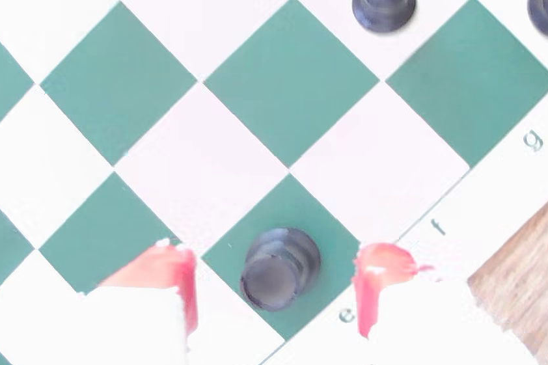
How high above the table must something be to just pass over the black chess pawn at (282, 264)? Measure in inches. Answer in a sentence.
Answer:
Its top is 1.5 inches up.
